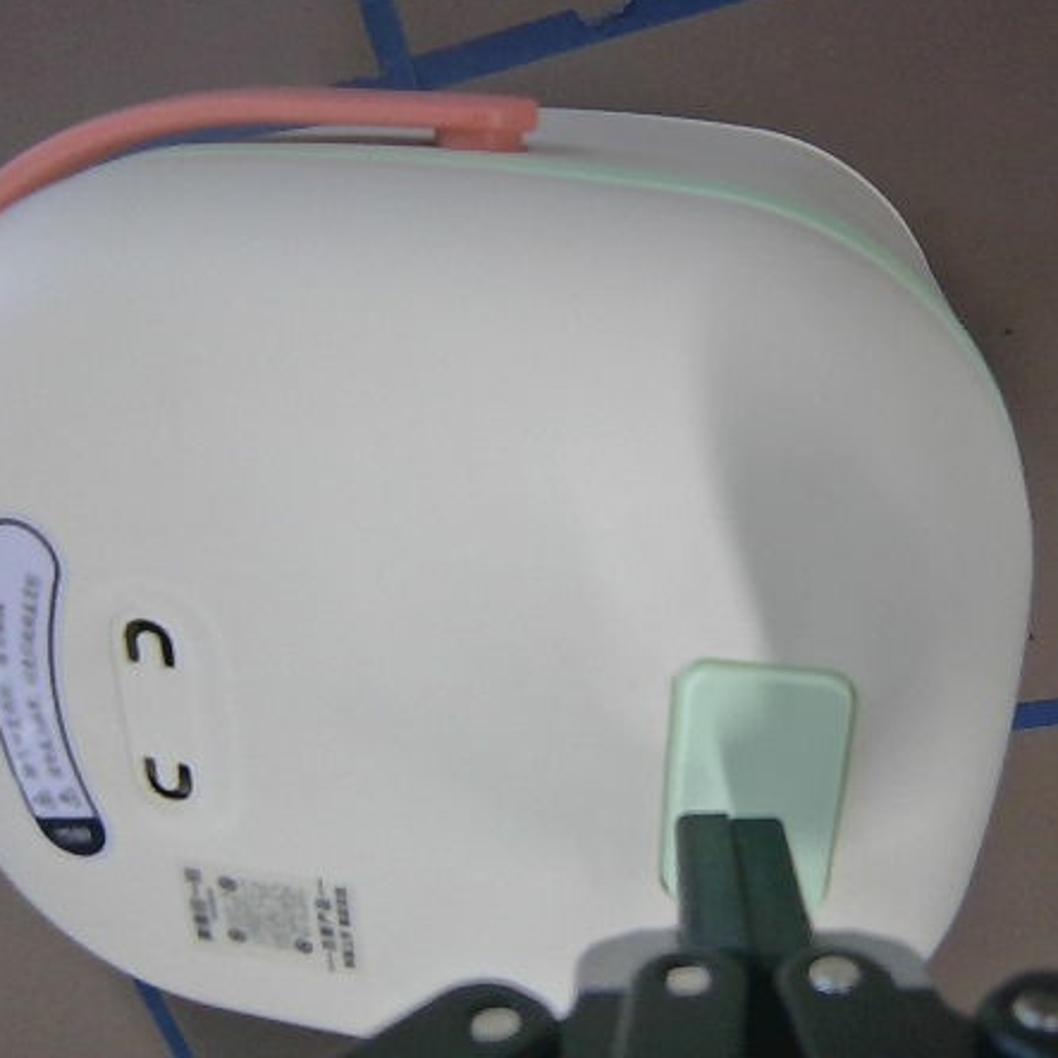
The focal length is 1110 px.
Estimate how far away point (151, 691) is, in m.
0.17
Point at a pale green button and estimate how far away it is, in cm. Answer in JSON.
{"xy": [755, 729], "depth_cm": 15.8}
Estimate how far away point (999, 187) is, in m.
0.30
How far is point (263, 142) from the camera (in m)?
0.17
